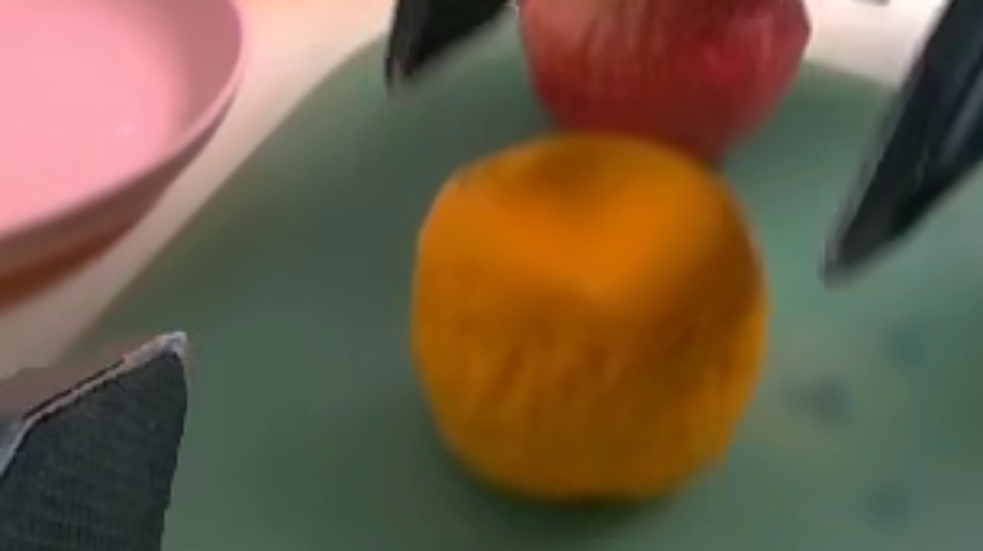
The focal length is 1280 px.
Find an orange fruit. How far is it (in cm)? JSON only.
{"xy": [584, 314], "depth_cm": 21.1}
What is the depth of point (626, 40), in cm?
30.7
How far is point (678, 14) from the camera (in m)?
0.303
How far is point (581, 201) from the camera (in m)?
0.228
